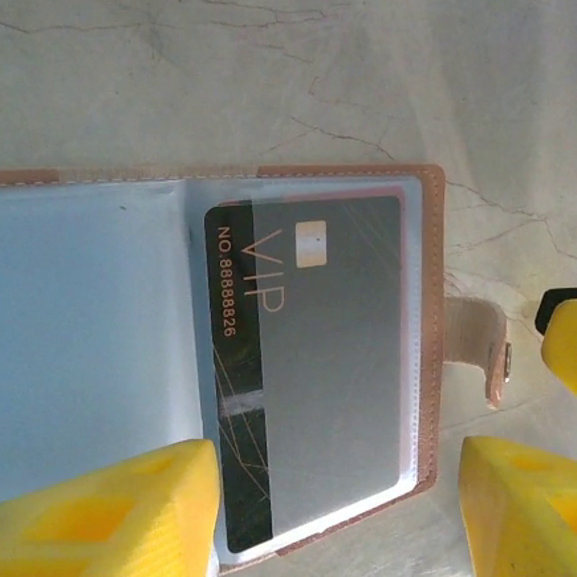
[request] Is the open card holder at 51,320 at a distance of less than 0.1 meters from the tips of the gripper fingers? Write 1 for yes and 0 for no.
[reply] 1
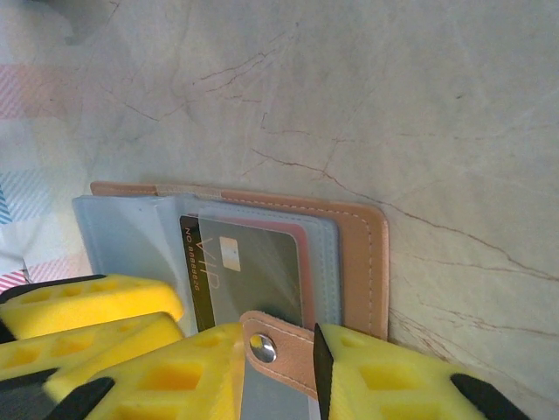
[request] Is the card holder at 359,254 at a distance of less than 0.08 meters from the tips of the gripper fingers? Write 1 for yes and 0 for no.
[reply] 1
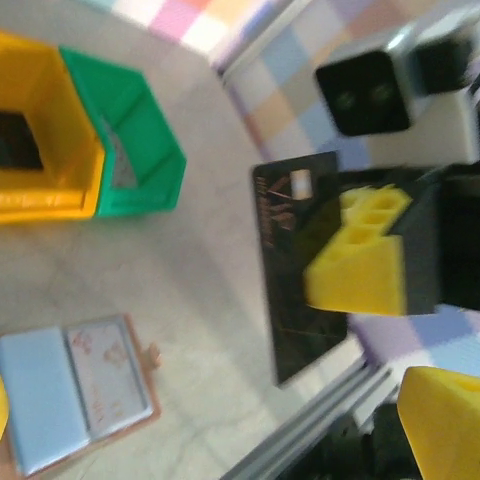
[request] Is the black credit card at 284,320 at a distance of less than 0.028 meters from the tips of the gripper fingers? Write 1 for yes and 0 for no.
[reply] 0
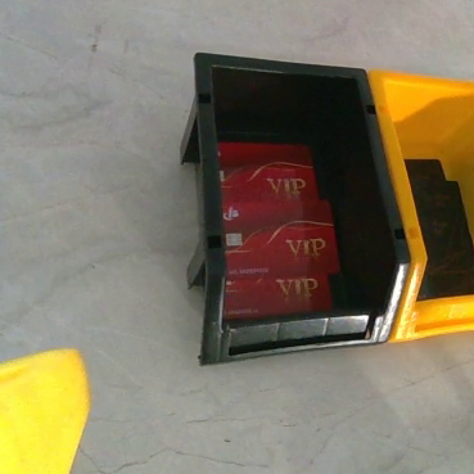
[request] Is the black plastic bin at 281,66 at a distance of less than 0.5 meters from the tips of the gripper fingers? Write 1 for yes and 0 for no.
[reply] 1
